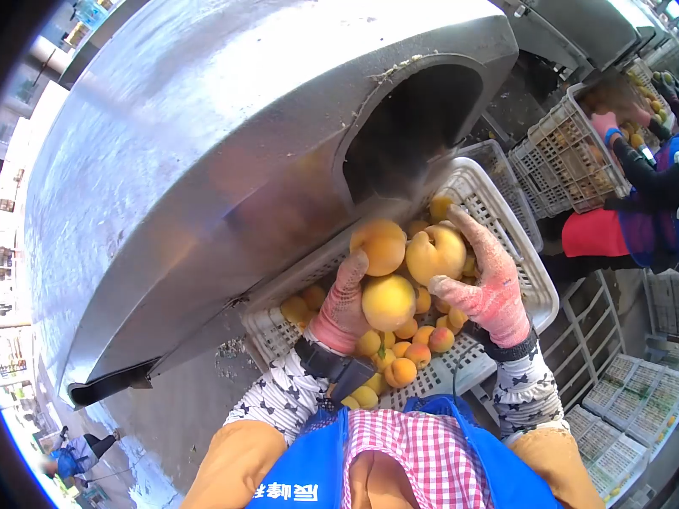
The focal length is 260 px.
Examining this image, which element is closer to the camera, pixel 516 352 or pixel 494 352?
pixel 516 352

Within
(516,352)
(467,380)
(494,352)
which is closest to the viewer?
(516,352)

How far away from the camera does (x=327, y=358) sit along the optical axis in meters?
0.30

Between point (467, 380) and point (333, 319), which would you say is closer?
point (333, 319)

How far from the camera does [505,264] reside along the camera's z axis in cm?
22.4

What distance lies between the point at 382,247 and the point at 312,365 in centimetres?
16.4

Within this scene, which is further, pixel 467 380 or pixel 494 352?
pixel 467 380

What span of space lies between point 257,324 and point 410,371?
330mm

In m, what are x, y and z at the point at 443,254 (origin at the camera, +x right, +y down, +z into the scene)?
(0.104, -0.001, 0.247)

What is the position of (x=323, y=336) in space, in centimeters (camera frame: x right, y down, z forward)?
(-2.0, 9.6, 29.9)

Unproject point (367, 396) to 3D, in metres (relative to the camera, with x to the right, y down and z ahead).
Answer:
(0.053, 0.310, 0.505)

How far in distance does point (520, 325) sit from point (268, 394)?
31.6 centimetres

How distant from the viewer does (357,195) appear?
0.34 metres

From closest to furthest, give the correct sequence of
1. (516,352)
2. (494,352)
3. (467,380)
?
(516,352), (494,352), (467,380)

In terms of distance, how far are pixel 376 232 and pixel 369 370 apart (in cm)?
16.6

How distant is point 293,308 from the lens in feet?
1.99

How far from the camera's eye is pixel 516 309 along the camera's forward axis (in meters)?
0.23

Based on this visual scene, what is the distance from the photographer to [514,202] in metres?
0.99

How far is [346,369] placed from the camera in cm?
30.1

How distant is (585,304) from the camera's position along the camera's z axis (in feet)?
3.81

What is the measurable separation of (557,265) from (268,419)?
6.816 ft

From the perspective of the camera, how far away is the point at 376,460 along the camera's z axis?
7.09 inches

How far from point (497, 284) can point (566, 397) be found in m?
1.81
